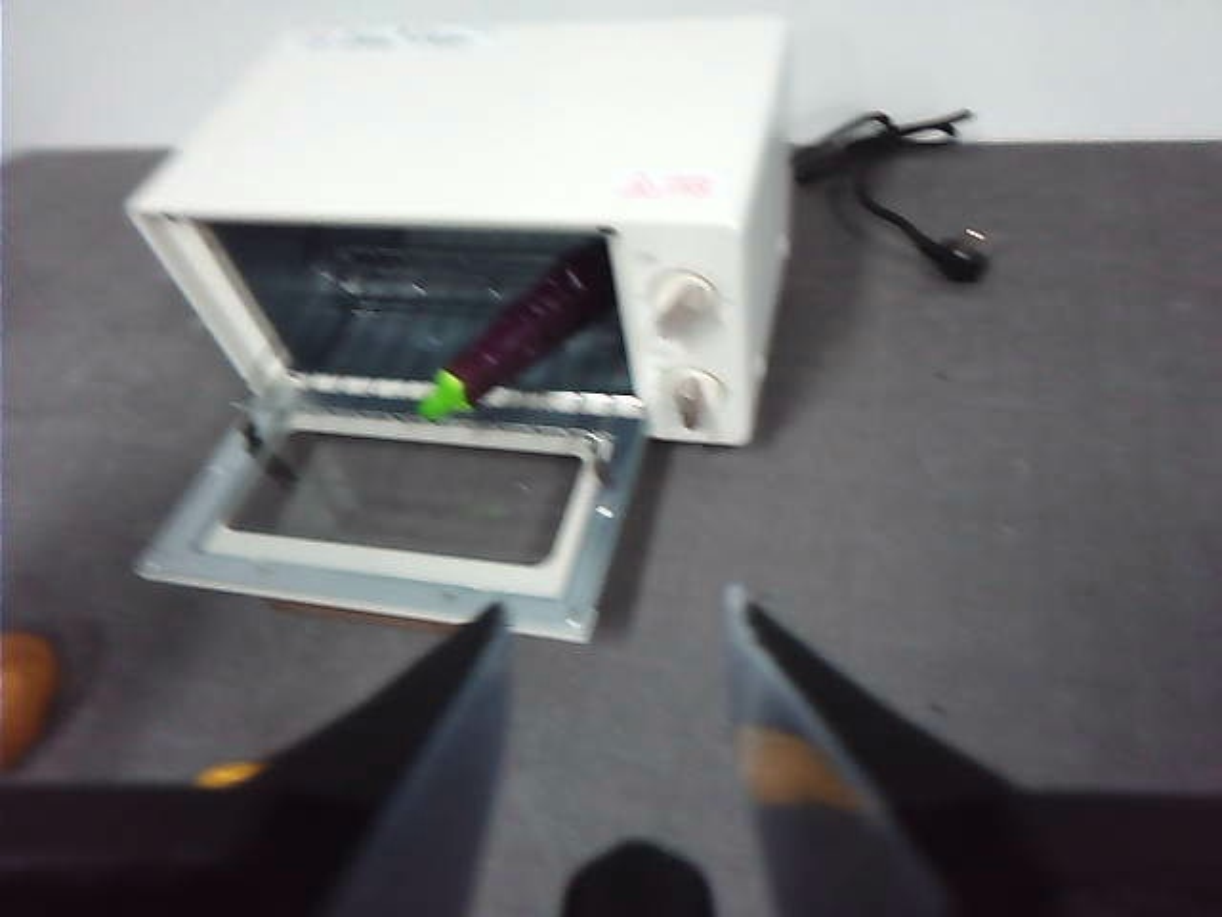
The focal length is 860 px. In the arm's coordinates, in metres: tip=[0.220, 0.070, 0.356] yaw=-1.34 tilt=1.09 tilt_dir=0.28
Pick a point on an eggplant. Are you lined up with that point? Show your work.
Eggplant: at (527, 331)
Spot straight below the gripper: below the image
Offset right in the image ~ -0.078 m
Offset up in the image ~ 0.335 m
Image right, in the arm's axes = (cos(yaw), sin(yaw)) = (cos(-1.34), sin(-1.34)) = (0.229, -0.973)
Image up, in the arm's axes = (-sin(yaw), cos(yaw)) = (0.973, 0.229)
Move = offset right * image right + offset up * image up = -0.078 * (0.229, -0.973) + 0.335 * (0.973, 0.229) = (0.308, 0.153) m
New position = tip + move = (0.220, 0.070) + (0.308, 0.153) = (0.528, 0.223) m
Length of the move = sqrt(0.308**2 + 0.153**2) = 0.344 m
Lined up (within 0.02 m)? 0.344 >= 0.02, so no
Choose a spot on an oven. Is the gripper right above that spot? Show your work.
Oven: at (573, 151)
Spot straight below the gripper: below the image
Offset right in the image ~ -0.040 m
Offset up in the image ~ 0.365 m
Image right, in the arm's axes = (cos(yaw), sin(yaw)) = (cos(-1.34), sin(-1.34)) = (0.229, -0.973)
Image up, in the arm's axes = (-sin(yaw), cos(yaw)) = (0.973, 0.229)
Move = offset right * image right + offset up * image up = -0.040 * (0.229, -0.973) + 0.365 * (0.973, 0.229) = (0.346, 0.123) m
New position = tip + move = (0.220, 0.070) + (0.346, 0.123) = (0.566, 0.193) m
Length of the move = sqrt(0.346**2 + 0.123**2) = 0.367 m
Lined up (within 0.02 m)? 0.367 >= 0.02, so no
